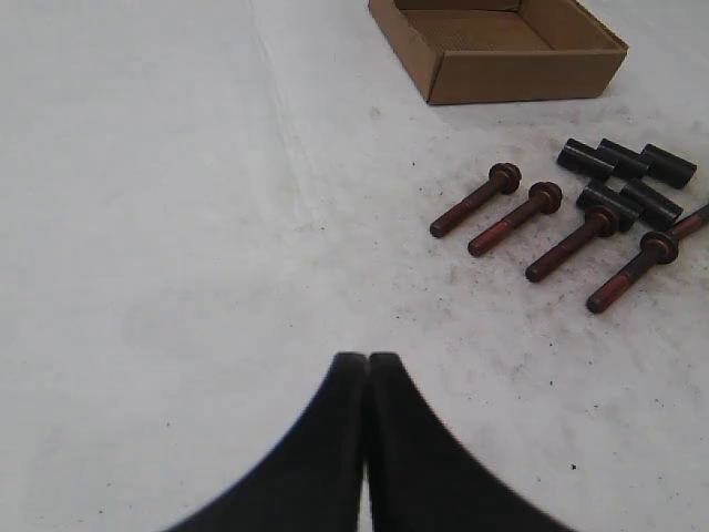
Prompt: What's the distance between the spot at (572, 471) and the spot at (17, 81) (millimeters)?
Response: 362

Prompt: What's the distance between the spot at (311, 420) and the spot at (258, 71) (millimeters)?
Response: 336

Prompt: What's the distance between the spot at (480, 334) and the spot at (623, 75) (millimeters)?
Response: 329

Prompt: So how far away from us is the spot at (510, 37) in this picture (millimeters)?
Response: 484

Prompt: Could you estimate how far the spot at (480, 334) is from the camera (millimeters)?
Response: 254

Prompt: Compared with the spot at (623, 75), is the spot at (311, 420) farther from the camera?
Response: No.

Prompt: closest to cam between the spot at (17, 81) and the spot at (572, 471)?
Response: spot at (572, 471)

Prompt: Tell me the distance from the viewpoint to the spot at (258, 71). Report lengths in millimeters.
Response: 383

